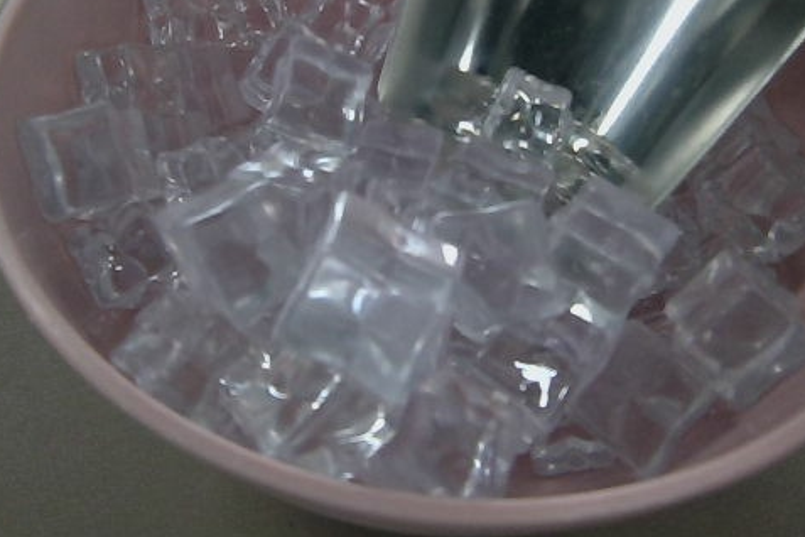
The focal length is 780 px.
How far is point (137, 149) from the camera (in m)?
0.17
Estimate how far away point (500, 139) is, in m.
0.17
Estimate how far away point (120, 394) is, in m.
0.12
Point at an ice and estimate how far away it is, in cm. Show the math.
Pixel: (736, 321)
Edges: (695, 277), (782, 375)
Apparent size = √((782 − 695)² + (375 − 277)²) = 131 px
True size ≈ 2.8 cm
Depth = focal length × true size / apparent size = 780 × 2.8 / 131 = 16.7 cm
